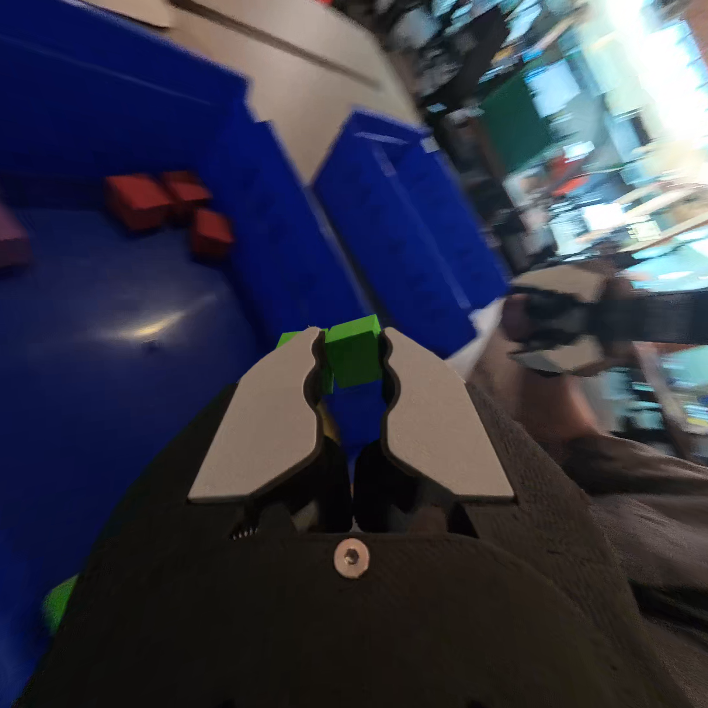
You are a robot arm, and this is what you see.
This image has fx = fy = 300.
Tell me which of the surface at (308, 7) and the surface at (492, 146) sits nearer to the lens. surface at (308, 7)
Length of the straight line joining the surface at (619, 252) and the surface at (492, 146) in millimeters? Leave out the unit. 3607
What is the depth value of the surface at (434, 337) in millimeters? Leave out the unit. 371
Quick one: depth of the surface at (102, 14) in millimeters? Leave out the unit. 148
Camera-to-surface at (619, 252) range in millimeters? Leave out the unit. 3964
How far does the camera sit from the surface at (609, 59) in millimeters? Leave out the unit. 4040
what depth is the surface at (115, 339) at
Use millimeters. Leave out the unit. 192
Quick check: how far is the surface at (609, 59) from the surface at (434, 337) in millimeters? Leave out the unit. 6380
